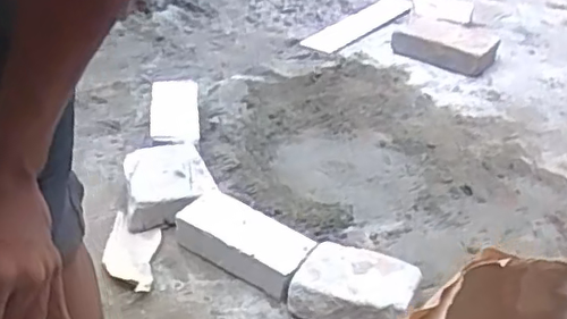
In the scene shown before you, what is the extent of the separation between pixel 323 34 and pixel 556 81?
29.89 inches

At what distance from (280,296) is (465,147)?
0.720 metres

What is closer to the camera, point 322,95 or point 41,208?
point 41,208

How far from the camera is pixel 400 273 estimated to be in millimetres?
1153

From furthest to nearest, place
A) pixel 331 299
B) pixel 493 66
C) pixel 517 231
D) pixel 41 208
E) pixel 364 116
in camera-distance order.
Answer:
pixel 493 66, pixel 364 116, pixel 517 231, pixel 331 299, pixel 41 208

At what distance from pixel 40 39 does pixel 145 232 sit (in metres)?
0.852

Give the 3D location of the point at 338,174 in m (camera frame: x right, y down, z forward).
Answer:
(0.126, 0.034, 1.536)

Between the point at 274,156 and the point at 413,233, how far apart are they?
0.381m

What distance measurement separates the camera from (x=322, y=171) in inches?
60.53

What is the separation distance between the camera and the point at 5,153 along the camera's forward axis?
47.6 cm

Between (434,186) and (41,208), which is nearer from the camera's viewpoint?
(41,208)

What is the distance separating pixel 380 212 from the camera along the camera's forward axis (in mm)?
1427

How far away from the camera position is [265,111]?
171.0 cm

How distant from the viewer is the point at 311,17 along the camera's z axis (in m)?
2.283

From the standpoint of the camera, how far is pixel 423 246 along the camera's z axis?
1361mm

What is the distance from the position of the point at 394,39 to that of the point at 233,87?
62.4cm

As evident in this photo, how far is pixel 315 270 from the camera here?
1.139 metres

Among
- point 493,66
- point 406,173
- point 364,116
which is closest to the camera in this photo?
point 406,173

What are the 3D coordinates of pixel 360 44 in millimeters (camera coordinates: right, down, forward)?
(240, -359, 2114)

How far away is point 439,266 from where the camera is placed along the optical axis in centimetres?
131.9

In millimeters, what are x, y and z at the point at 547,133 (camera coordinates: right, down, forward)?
(695, -69, 1753)

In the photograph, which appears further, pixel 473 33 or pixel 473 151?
pixel 473 33

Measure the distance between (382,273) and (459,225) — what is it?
330mm
